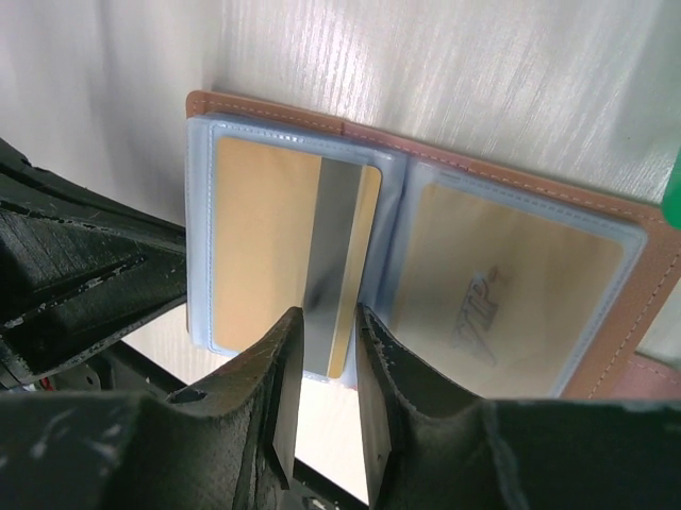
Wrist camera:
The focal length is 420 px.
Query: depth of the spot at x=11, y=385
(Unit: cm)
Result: Roughly 14.2 centimetres from the viewpoint.
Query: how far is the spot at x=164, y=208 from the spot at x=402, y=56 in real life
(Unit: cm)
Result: Estimated: 12.8 centimetres.
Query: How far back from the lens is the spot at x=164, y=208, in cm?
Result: About 19.2 centimetres from the camera.
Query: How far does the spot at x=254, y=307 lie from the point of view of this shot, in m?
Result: 0.158 metres, roughly.
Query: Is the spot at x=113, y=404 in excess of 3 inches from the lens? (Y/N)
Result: N
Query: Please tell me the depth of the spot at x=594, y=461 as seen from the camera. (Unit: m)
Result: About 0.031 metres.
